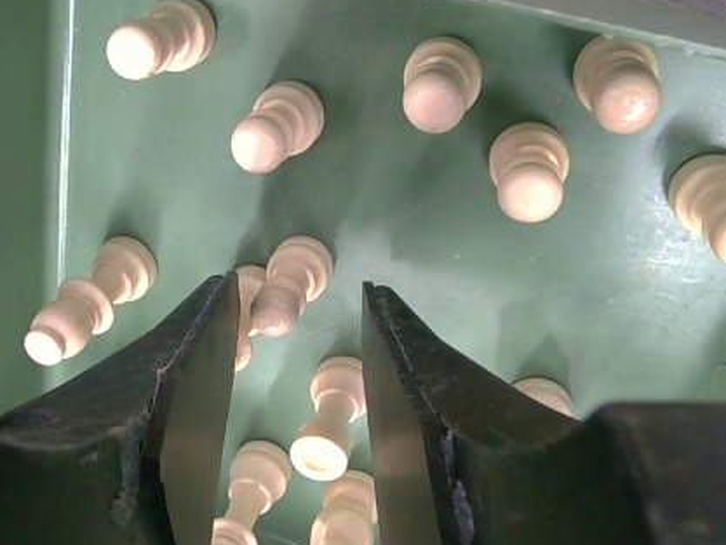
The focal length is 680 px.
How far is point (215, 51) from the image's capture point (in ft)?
0.49

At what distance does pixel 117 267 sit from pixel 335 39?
0.256ft

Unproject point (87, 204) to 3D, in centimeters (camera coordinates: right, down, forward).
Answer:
(-7.2, -1.8, 17.4)

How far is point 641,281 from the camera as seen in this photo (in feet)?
0.51

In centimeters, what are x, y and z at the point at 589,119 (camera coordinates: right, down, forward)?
(4.6, -3.2, 14.1)

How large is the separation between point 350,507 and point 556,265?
85 millimetres

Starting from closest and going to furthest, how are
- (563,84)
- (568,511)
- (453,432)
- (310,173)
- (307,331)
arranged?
1. (568,511)
2. (453,432)
3. (563,84)
4. (310,173)
5. (307,331)

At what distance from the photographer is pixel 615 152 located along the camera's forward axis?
144 mm

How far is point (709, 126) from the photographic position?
0.451 feet

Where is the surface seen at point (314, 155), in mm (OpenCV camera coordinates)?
(-11, -27, 156)

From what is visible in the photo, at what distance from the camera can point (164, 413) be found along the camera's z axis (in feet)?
0.26

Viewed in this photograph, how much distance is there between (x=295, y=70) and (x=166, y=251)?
0.06 metres

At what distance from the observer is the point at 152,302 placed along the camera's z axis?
0.608 feet

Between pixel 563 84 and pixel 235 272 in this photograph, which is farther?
pixel 235 272

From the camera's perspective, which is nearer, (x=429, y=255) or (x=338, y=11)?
(x=338, y=11)

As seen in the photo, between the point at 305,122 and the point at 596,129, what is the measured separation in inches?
2.37

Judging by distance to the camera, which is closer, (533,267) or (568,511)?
(568,511)

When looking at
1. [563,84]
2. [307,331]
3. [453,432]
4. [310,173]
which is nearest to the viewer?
[453,432]

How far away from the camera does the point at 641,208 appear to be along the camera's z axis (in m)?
0.15

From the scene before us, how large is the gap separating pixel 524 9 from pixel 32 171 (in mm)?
128

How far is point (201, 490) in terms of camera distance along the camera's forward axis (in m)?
0.11

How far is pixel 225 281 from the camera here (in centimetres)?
14.4

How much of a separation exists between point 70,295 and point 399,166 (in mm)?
81
